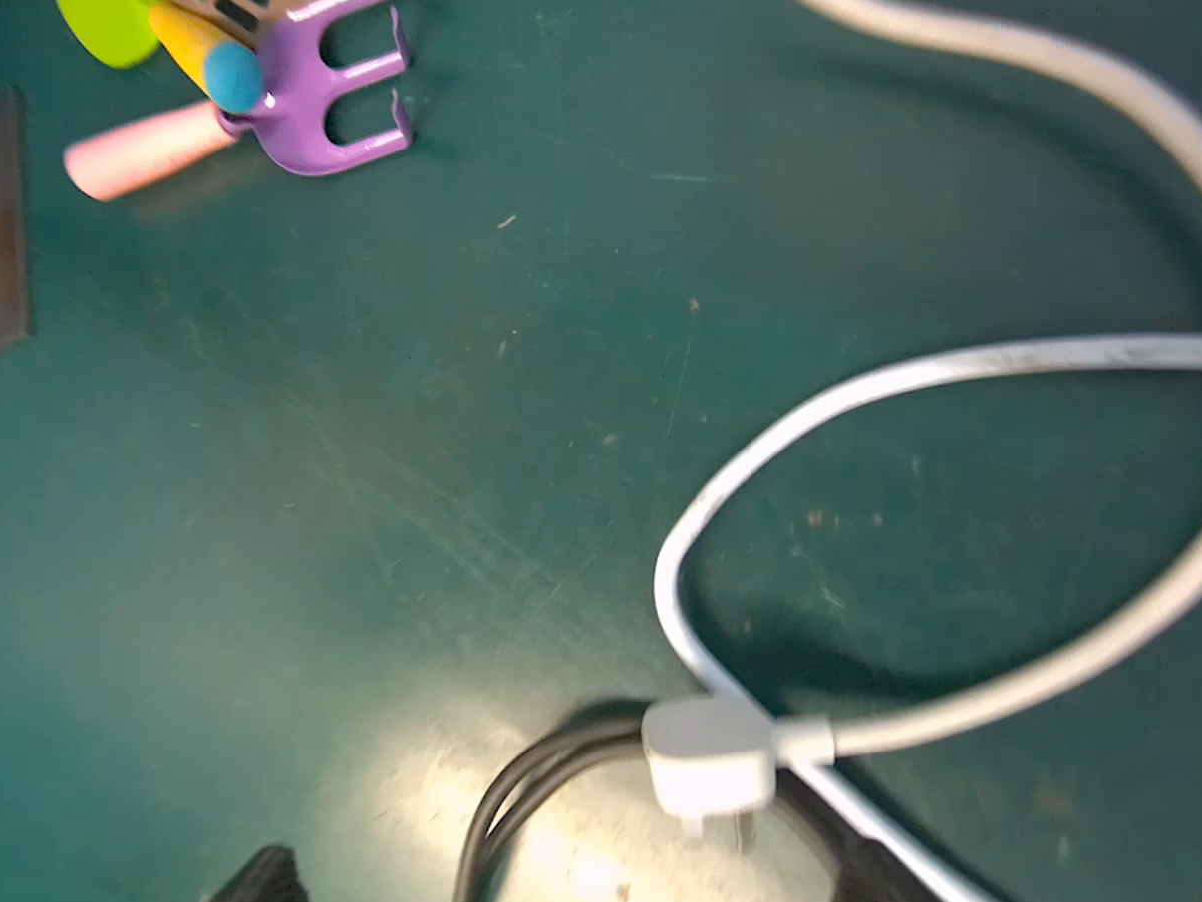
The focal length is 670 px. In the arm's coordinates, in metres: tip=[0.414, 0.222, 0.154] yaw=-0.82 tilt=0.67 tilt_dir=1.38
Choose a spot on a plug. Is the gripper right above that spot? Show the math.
Plug: pixel (710, 766)
Where the gripper would land: (712, 731)
Offset right in the image ≈ 0.001 m
Offset up in the image ≈ -0.006 m
Image right, in the arm's axes = (cos(yaw), sin(yaw)) = (cos(-0.82), sin(-0.82)) = (0.682, -0.731)
Image up, in the arm's axes = (-sin(yaw), cos(yaw)) = (0.731, 0.682)
Move = offset right · image right + offset up · image up = 0.001 · (0.682, -0.731) + (-0.006) · (0.731, 0.682) = (-0.004, -0.005) m
New position = tip + move = (0.414, 0.222) + (-0.004, -0.005) = (0.410, 0.217) m
Length of the move = √((-0.004)² + (-0.005)²) = 0.006 m
Lined up (within 0.02 m)? 0.006 < 0.02, so yes
